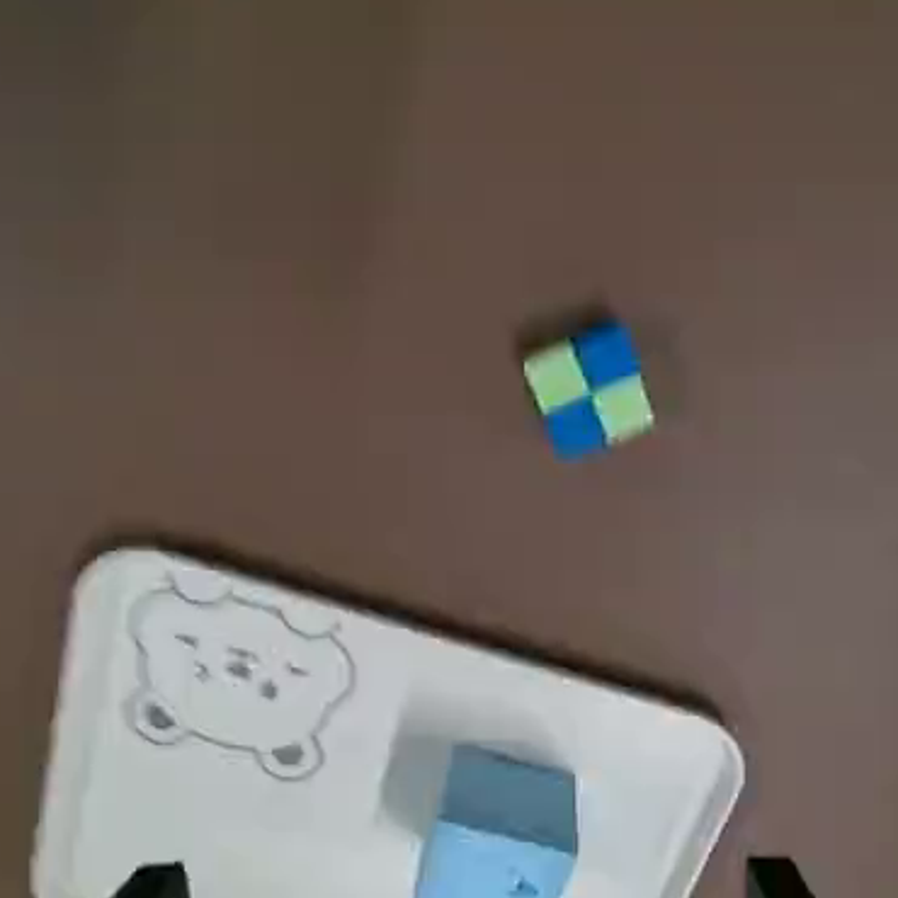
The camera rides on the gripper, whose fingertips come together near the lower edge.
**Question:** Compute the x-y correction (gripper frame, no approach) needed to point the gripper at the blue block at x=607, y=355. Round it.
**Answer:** The alignment correction needed for the blue block at x=607, y=355 in the gripper's frame is 0.04 m to the right and 0.10 m up.

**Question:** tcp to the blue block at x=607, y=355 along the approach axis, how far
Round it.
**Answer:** 0.22 m from the fingertips.

